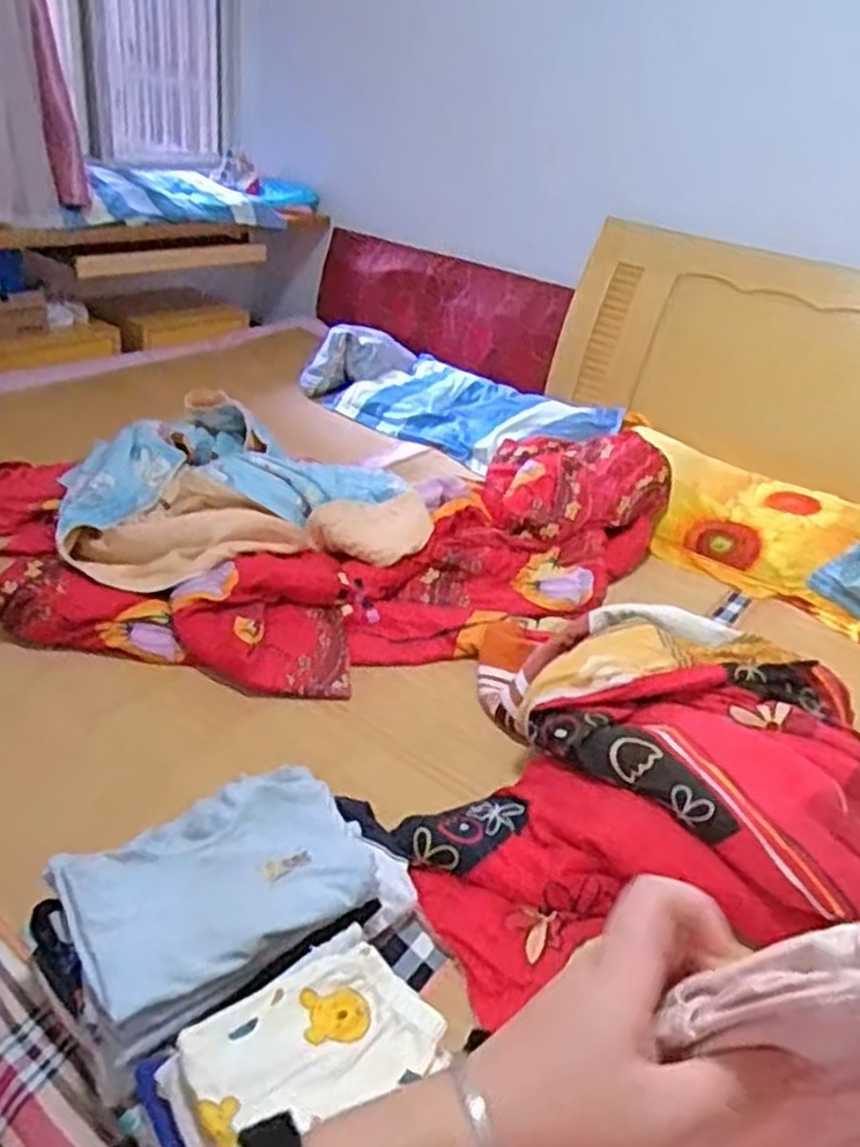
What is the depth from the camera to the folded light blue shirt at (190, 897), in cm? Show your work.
Edge pixels: (76, 953), (358, 834)
Real size across the view ≈ 31.5 cm
Size in pixels = sqrt((358 - 76)^2 + (953 - 834)^2) = 306 px
Focal length ≈ 860 px
Depth = focal length * real size / size in pixels = 860 * 31.5 / 306 = 88.5 cm
